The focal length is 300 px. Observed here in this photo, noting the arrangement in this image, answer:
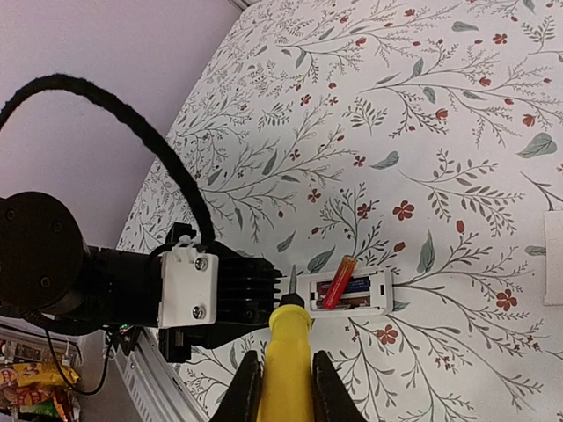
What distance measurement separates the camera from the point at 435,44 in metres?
0.25

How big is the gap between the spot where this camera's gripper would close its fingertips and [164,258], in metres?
0.12

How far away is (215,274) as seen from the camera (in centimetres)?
14.6

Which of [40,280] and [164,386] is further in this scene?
[164,386]

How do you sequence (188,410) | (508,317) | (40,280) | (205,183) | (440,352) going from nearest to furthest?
(40,280), (508,317), (440,352), (188,410), (205,183)

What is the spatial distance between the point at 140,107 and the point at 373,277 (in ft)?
2.09

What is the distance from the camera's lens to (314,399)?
6.6 cm

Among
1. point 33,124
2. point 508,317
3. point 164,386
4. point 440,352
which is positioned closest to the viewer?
point 508,317

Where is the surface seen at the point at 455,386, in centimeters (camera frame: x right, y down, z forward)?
(11.3, 11.6, 15.0)

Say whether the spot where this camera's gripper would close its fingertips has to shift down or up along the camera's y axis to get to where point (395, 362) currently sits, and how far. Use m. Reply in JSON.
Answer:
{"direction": "down", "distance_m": 0.056}

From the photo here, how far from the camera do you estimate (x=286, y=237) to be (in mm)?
293

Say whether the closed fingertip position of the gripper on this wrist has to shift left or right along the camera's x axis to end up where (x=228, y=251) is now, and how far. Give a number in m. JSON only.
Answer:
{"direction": "left", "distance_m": 0.031}

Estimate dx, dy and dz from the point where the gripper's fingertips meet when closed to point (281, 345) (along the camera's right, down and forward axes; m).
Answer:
(-0.002, -0.005, 0.005)

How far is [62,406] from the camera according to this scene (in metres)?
0.47

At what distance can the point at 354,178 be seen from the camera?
26.5cm

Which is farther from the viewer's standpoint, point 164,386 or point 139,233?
point 139,233

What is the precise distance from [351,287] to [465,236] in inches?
3.56

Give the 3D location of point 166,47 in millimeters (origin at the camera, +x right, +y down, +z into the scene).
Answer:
(-278, -389, 611)

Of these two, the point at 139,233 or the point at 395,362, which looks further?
the point at 139,233

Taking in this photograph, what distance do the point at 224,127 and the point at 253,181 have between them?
151 mm

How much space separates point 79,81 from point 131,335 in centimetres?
43.9

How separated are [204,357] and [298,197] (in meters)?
0.21

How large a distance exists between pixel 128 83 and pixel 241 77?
29.6cm

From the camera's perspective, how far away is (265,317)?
0.14 meters

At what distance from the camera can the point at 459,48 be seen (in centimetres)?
23.0

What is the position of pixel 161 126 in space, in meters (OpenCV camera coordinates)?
(-0.289, -0.198, 0.658)

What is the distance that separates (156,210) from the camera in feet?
1.70
